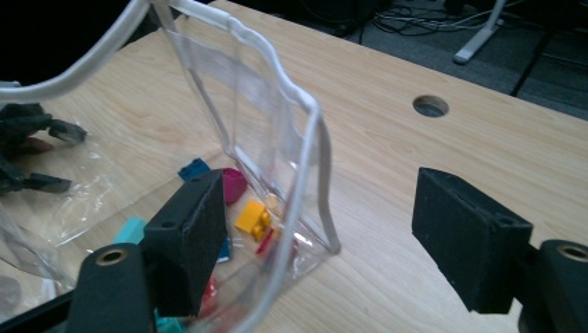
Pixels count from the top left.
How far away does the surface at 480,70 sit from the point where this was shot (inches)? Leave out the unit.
59.7
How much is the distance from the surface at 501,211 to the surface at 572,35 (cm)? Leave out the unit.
228.5
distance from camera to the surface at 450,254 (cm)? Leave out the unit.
8.1
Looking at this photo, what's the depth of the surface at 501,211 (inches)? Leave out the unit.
2.7
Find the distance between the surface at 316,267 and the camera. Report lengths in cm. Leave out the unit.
29.6
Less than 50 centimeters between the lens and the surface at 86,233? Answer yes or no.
yes
